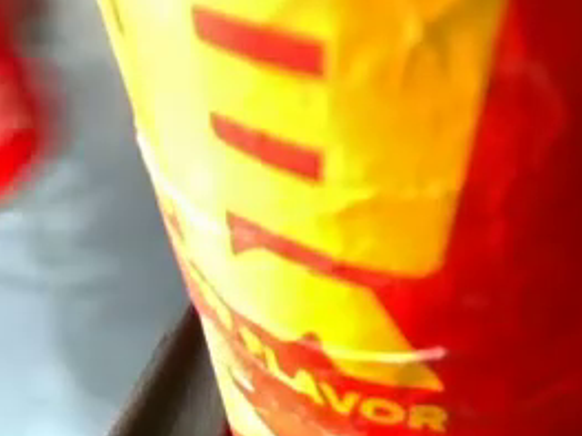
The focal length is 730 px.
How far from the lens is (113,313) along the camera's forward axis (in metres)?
0.267

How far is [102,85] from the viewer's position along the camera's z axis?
0.356m

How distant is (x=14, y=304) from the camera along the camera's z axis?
27.4cm

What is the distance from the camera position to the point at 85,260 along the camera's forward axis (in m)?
0.286

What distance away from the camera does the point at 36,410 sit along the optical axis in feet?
0.796

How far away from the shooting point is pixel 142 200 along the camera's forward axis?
304 mm

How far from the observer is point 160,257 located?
282 mm
